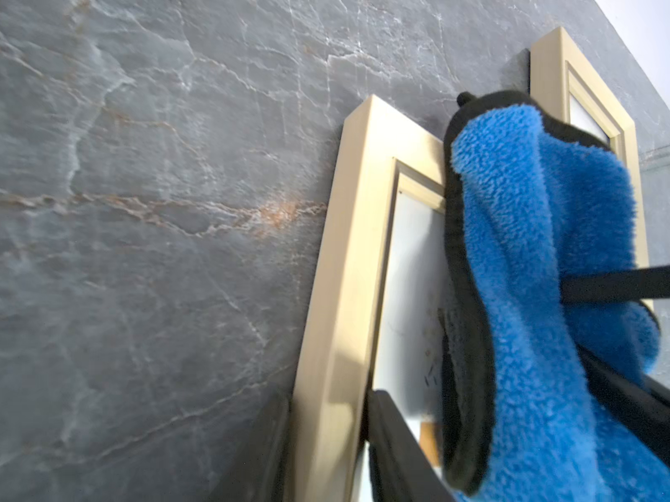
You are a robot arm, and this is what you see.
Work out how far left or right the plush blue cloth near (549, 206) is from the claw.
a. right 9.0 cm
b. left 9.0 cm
a.
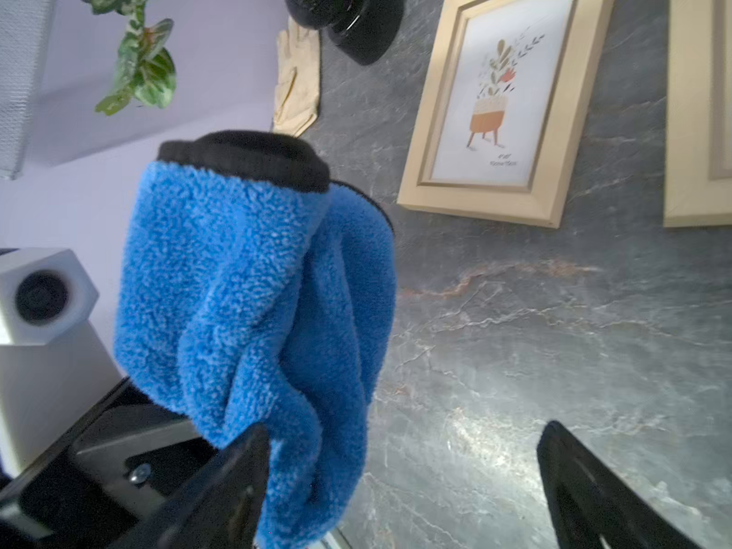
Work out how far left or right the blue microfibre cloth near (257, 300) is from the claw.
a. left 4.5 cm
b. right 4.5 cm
a.
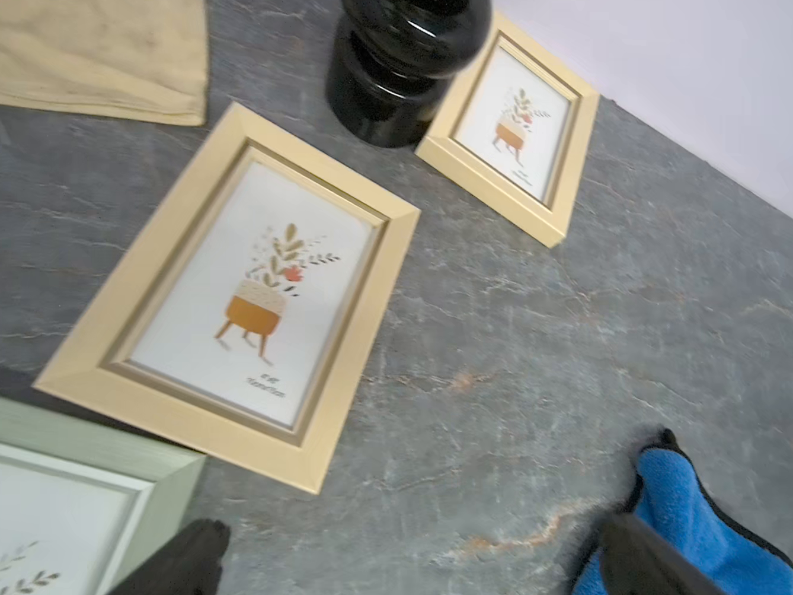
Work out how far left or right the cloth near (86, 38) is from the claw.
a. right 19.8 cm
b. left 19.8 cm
b.
